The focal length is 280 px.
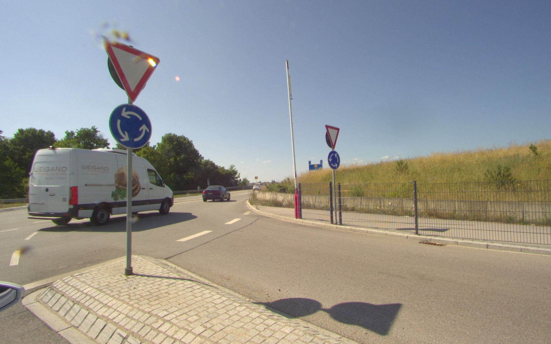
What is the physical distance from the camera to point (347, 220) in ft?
34.2

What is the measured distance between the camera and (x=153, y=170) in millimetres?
12853

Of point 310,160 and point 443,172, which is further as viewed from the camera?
point 310,160

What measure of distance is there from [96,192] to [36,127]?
6335 cm

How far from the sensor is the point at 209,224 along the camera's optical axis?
9737 millimetres

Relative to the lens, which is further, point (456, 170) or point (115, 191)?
point (456, 170)

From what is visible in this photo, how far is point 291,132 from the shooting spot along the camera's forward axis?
1070 centimetres

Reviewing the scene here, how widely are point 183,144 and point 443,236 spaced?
210 feet

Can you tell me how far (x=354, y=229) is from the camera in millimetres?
8075

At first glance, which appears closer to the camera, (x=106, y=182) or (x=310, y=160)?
(x=106, y=182)

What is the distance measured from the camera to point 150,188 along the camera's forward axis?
12.4m

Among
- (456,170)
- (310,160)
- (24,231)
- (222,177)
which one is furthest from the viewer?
(310,160)

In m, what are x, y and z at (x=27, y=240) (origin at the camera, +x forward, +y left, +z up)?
(7.35, 6.45, -1.72)

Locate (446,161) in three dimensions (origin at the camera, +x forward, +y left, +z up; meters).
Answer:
(19.93, -12.01, 0.73)

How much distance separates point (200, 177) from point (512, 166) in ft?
181

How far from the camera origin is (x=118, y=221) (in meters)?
11.1

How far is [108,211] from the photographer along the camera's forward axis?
1037 cm

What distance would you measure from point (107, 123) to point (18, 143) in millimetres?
69208

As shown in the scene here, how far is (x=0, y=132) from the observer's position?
57.8m

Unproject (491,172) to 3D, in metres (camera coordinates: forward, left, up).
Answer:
(13.70, -10.42, -0.01)

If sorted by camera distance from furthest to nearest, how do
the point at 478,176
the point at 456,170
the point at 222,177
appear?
1. the point at 222,177
2. the point at 456,170
3. the point at 478,176

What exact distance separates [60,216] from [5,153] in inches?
1923

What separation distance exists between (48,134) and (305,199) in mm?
63178
